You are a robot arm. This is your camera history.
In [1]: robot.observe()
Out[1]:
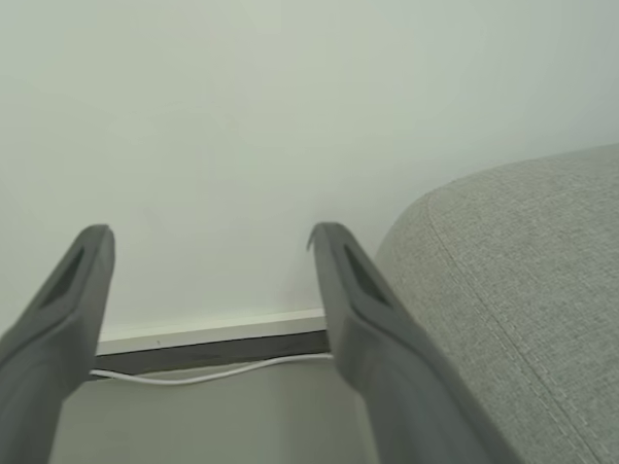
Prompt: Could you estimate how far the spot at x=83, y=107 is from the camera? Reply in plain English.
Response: The camera is 42.2 cm from the spot at x=83, y=107.

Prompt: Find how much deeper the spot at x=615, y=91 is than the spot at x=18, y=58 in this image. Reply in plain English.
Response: Close to 12.9 cm.

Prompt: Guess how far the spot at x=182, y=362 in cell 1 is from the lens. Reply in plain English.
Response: Close to 59.6 cm.

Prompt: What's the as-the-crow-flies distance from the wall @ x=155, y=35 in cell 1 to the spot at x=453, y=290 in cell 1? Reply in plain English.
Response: Around 30.0 cm, point to point.

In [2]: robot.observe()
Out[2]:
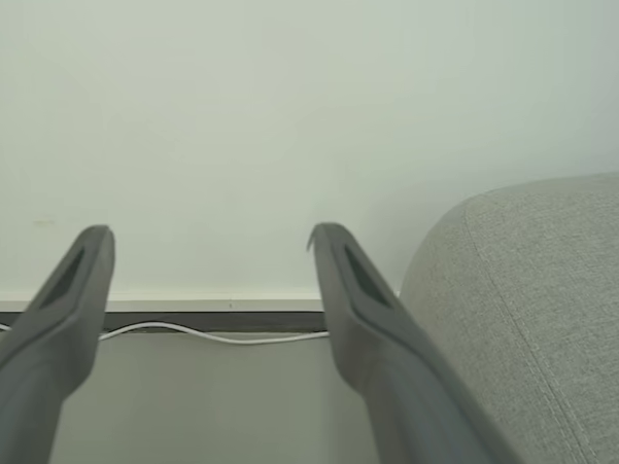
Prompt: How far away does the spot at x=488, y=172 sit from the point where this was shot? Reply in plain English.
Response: About 61.0 cm from the camera.

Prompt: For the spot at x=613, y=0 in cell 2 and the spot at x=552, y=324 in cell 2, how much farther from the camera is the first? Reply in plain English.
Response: 18.6 cm more distance.

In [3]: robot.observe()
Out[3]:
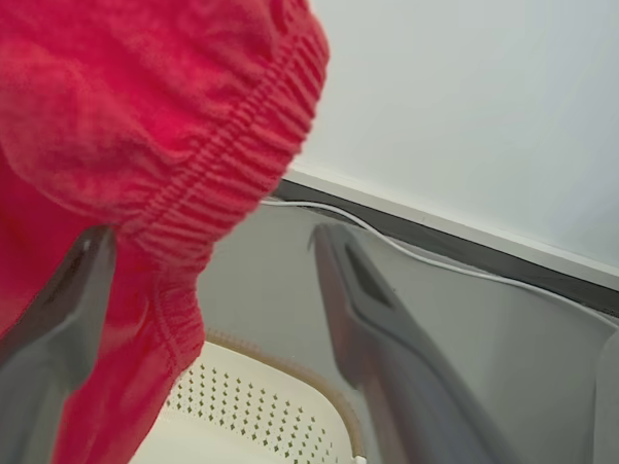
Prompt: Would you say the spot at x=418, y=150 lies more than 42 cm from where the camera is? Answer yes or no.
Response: Yes

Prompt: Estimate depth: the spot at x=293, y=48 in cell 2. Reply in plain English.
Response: That's 51.5 cm.

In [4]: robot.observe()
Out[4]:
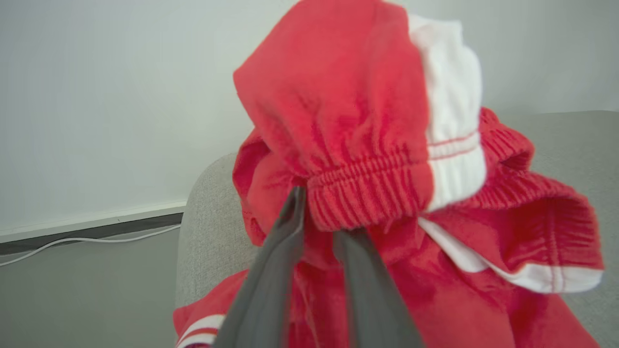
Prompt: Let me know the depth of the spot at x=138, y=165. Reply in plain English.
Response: The spot at x=138, y=165 sits about 44.5 cm away.

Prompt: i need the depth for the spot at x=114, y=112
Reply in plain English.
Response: The spot at x=114, y=112 sits about 37.1 cm away.

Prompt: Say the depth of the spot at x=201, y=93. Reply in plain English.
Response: That's 39.0 cm.

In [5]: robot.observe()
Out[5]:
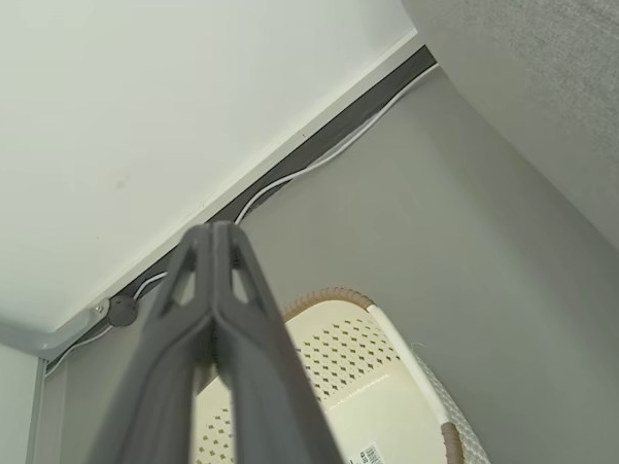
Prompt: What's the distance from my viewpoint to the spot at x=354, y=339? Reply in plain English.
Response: Roughly 52.0 cm from the viewpoint.

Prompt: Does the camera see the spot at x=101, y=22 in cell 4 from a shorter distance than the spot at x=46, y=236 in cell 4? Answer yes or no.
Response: Yes

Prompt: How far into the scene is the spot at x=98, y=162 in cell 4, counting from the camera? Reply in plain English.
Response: It's about 41.9 cm away.

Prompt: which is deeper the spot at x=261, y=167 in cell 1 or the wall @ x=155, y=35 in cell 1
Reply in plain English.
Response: I think the spot at x=261, y=167 in cell 1.

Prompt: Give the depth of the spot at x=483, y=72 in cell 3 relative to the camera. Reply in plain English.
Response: 52.9 cm.

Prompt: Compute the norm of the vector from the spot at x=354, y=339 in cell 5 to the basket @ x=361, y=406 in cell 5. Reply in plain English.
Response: Estimated: 8.2 cm.

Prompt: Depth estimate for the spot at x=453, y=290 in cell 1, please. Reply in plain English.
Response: 29.5 cm, roughly.

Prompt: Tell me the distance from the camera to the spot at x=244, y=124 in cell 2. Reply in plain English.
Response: It's roughly 55.7 cm from the lens.

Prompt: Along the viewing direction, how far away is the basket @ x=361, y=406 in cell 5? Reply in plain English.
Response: Roughly 55.5 cm.

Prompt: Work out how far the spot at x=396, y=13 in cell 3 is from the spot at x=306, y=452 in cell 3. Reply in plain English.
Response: About 41.8 cm.

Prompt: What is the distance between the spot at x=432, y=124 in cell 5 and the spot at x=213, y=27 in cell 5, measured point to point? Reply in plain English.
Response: I get 29.5 cm.

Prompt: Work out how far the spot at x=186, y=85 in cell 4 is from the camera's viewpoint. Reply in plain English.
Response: Depth: 37.5 cm.

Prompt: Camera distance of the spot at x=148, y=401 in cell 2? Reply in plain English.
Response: Roughly 62.0 cm from the viewpoint.

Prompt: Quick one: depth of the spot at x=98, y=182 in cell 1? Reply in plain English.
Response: Roughly 46.5 cm.

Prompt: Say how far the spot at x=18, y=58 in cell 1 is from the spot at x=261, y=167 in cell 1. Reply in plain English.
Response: Just about 24.1 cm.

